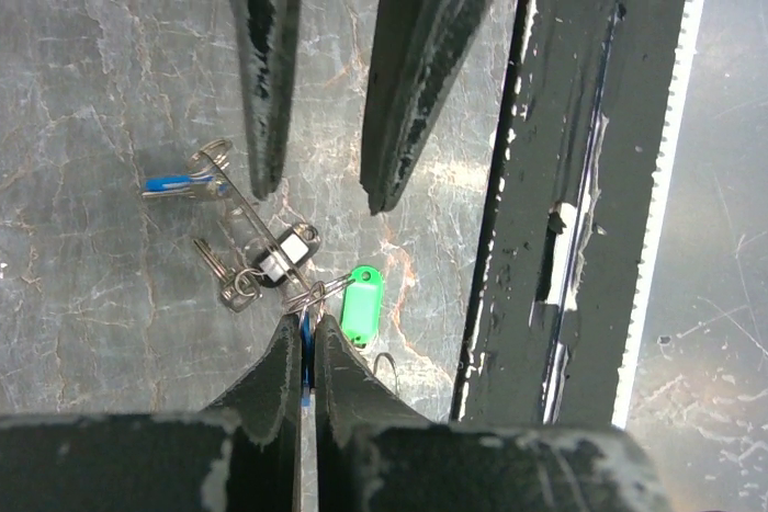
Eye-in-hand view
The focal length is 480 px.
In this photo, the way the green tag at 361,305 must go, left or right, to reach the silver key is left.
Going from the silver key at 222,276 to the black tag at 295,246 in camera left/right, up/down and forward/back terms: 4 centimetres to the right, 2 centimetres up and 1 centimetre forward.
